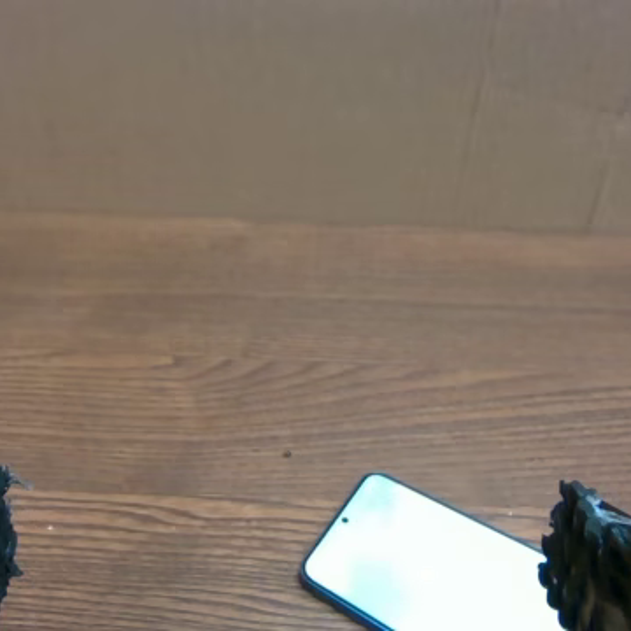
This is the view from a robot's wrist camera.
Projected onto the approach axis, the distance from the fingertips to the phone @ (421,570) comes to 10.9cm.
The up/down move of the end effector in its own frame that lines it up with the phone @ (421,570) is 14.3cm down.
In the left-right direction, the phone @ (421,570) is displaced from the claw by 6.0cm to the right.
